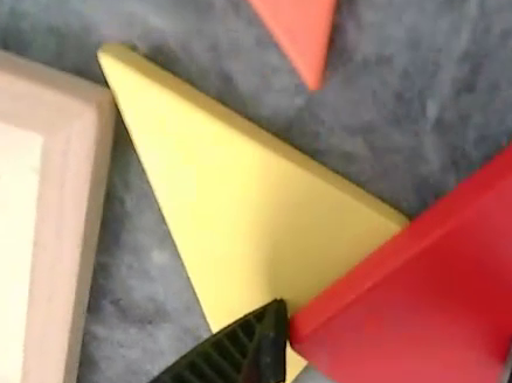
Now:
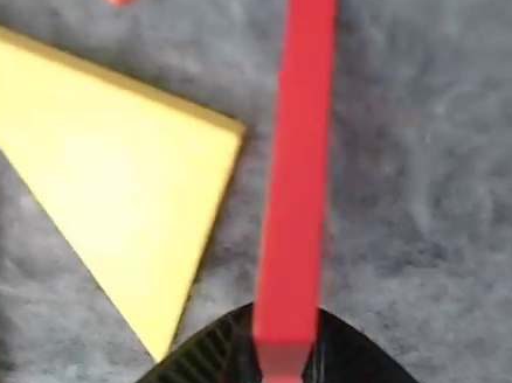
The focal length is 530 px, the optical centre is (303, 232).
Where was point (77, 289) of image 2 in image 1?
[175, 338]
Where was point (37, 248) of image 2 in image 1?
[144, 296]
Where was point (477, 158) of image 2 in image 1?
out of view
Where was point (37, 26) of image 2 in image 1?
[206, 87]
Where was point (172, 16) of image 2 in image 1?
[354, 100]
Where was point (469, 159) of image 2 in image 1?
out of view
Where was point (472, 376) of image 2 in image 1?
out of view
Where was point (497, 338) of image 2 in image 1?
out of view
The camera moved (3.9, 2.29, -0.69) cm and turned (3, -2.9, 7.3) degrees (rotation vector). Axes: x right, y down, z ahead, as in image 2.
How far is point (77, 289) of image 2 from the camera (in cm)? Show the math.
Same point in image 1: (175, 338)
Lens distortion: small
Without the rotation = (175, 338) rotated by (-3, 2.9, -7.3) degrees = (218, 380)
Disparity in x = 218 − 77 = 141 px
Pixels from centre = 218 − 303 = -85 px
Depth = (focal length × move right − pixels from centre × move ahead) ÷ disparity = (530 × 3.9 − (-85) × (-0.69)) ÷ 141 = (2067 − 58.65) ÷ 141 = 2008.35 ÷ 141 = 14.2 cm
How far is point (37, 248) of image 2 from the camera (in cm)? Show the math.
Same point in image 1: (144, 296)
Lens distortion: small
Without the rotation = (144, 296) rotated by (-3, 2.9, -7.3) degrees = (183, 341)
Disparity in x = 183 − 37 = 146 px
Pixels from centre = 183 − 303 = -120 px
Depth = (focal length × move right − pixels from centre × move ahead) ÷ disparity = (530 × 3.9 − (-120) × (-0.69)) ÷ 146 = (2067 − 82.8) ÷ 146 = 1984.2 ÷ 146 = 13.6 cm
